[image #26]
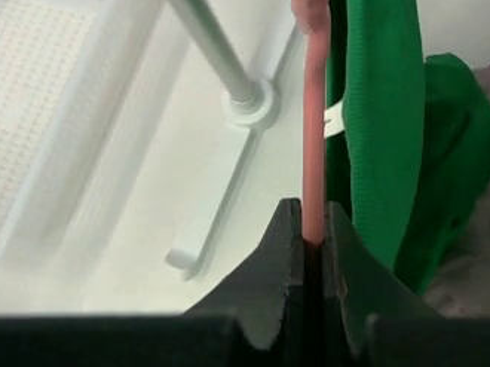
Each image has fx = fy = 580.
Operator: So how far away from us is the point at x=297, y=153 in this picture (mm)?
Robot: That's 586 millimetres.
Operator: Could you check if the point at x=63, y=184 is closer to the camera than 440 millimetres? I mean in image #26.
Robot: No
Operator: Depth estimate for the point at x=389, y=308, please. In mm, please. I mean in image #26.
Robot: Approximately 79 millimetres.
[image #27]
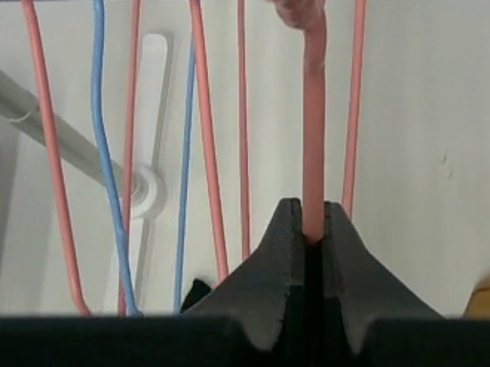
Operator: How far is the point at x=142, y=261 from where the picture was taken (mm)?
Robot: Roughly 615 millimetres.
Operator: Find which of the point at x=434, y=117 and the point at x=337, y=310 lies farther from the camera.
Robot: The point at x=434, y=117 is farther.
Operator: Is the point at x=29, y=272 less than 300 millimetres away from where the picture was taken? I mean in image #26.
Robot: No
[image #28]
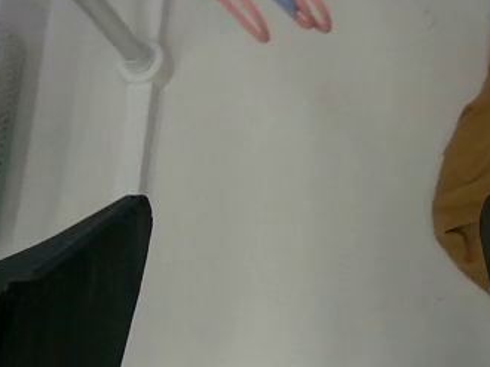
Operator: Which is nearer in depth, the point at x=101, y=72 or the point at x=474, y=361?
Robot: The point at x=474, y=361 is closer.
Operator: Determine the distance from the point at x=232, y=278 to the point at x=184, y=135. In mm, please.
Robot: Roughly 167 millimetres.
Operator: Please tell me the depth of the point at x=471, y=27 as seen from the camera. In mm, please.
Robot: Depth: 592 millimetres.
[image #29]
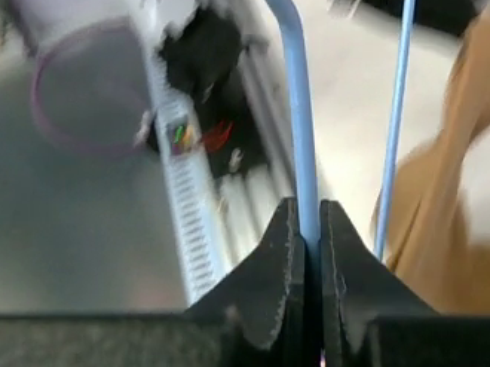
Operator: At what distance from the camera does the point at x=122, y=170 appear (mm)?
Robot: The depth is 715 millimetres.
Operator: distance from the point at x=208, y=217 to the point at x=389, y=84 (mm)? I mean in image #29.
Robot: Around 258 millimetres.
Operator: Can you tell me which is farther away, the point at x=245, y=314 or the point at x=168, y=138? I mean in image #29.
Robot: That's the point at x=168, y=138.
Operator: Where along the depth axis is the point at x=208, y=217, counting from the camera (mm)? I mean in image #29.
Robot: Around 636 millimetres.
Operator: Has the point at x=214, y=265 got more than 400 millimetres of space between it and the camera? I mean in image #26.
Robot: Yes
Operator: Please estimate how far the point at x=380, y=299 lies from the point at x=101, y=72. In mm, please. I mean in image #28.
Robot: 416 millimetres
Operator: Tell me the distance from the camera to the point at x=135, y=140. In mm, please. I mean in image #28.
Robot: Close to 641 millimetres.
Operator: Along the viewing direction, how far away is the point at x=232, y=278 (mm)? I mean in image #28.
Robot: 582 millimetres.
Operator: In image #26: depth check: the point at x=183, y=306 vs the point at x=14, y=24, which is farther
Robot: The point at x=14, y=24, by depth.
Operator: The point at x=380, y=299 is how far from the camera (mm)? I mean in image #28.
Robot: It's 536 millimetres away.
